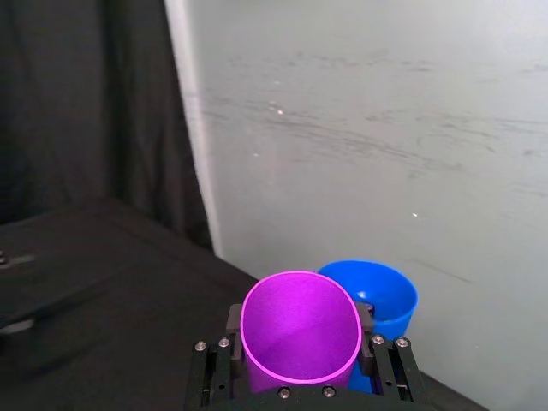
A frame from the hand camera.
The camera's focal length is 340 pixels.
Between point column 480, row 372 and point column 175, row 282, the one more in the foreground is point column 175, row 282.
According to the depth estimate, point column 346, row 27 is 22 inches from the camera.
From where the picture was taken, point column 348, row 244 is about 28 inches away.
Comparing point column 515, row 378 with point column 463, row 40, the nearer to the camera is point column 463, row 40.
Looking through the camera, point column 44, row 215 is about 28 inches away.
